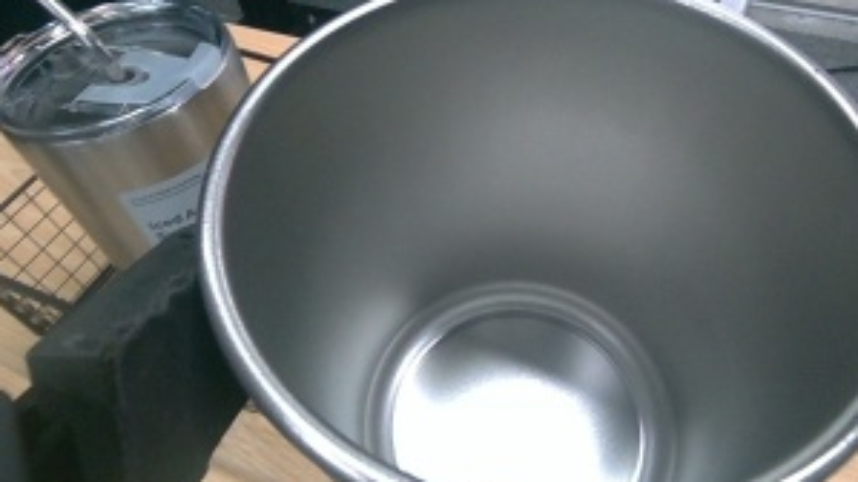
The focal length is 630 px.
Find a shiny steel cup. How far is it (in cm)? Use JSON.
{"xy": [116, 139], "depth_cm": 21.0}
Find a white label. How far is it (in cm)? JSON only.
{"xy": [162, 205], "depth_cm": 23.1}
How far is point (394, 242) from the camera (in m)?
0.109
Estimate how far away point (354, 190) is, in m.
0.098
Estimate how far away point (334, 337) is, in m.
0.099
